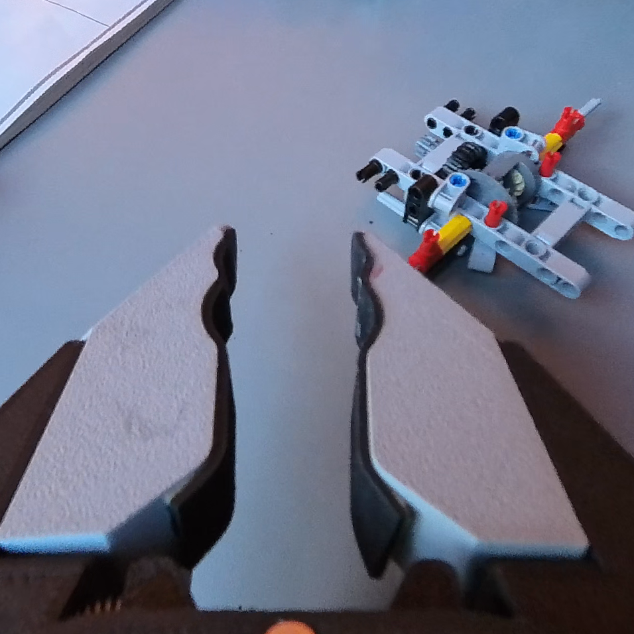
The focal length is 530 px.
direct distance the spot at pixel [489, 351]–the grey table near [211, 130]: 0.180 meters
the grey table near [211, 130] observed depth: 0.229 meters
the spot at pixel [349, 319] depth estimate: 0.188 meters
